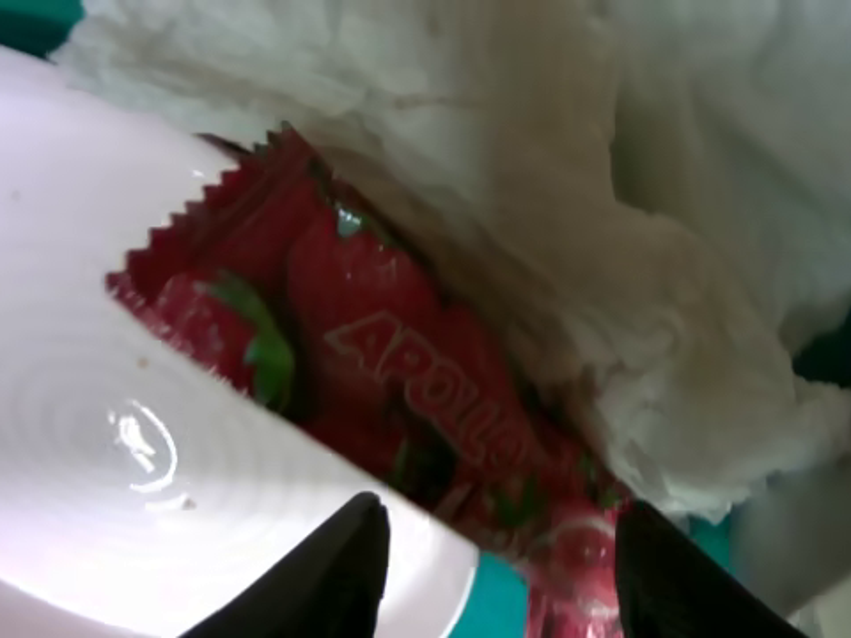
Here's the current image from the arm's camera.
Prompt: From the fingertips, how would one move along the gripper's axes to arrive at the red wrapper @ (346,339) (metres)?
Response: Left by 0.020 meters, up by 0.036 meters, back by 0.003 meters.

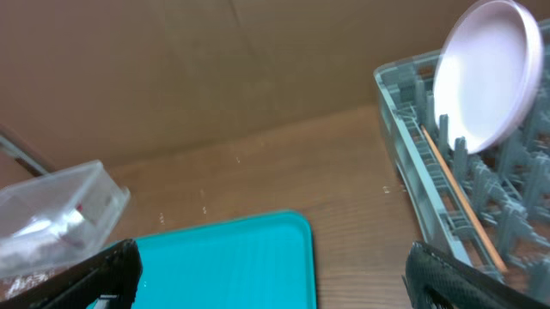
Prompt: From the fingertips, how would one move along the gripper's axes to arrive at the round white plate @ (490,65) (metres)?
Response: Right by 0.272 meters, up by 0.028 meters, forward by 0.292 meters.

